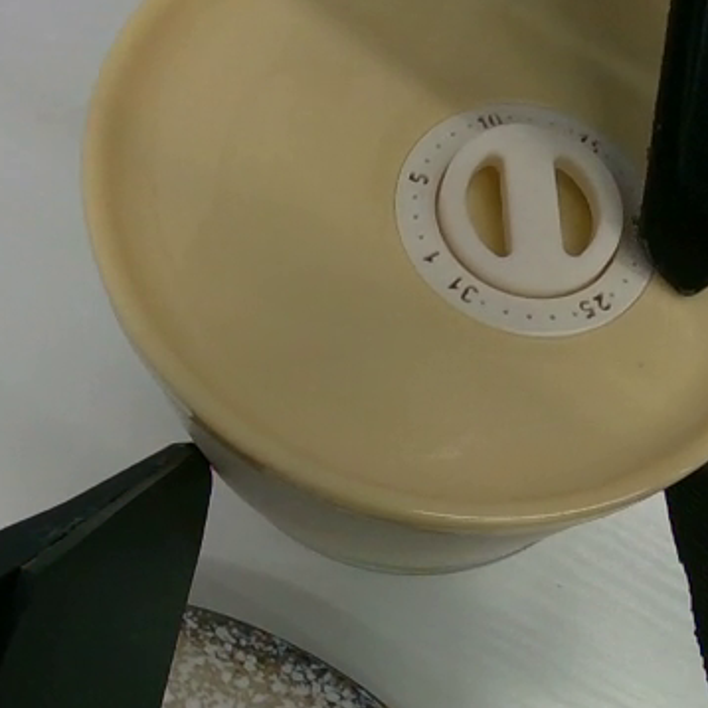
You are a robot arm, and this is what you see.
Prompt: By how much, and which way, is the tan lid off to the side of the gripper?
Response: left by 2.6 cm

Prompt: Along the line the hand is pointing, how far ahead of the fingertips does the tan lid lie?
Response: 2.7 cm

